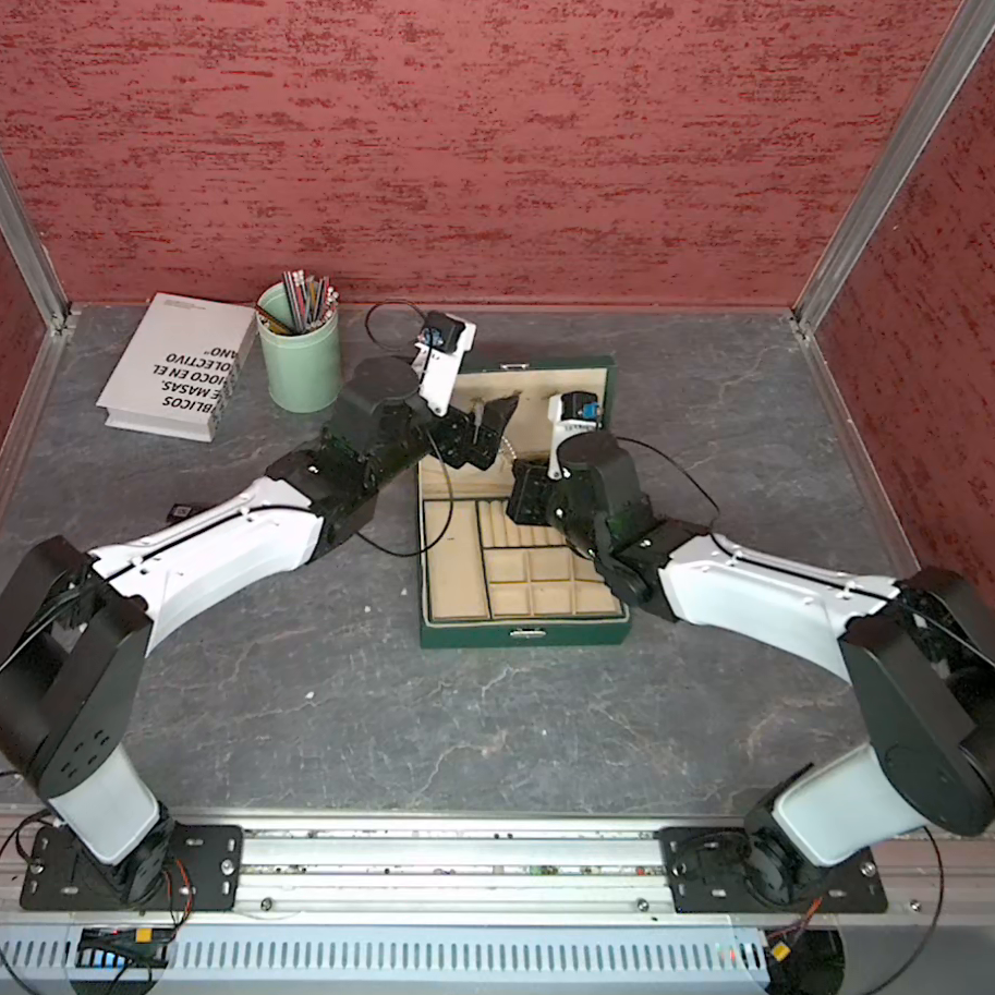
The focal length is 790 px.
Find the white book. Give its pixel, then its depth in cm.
(176, 374), 109.3 cm
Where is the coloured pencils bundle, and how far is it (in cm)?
(310, 301), 104.2 cm
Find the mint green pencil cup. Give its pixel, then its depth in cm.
(313, 376), 104.0 cm
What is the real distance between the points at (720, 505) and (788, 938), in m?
0.46
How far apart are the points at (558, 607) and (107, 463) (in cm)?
61.3
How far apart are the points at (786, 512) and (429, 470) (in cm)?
46.9
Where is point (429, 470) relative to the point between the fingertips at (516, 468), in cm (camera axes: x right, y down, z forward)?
-9.9, 0.7, 4.2
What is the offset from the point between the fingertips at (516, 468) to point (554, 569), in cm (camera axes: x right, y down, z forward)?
4.2, 11.5, -1.3
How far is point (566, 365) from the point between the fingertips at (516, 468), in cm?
13.4
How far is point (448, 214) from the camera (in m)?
1.13
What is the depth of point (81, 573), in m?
0.49
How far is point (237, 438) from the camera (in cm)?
107.9
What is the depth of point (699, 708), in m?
0.86
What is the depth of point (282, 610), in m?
0.93
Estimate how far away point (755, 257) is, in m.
1.20
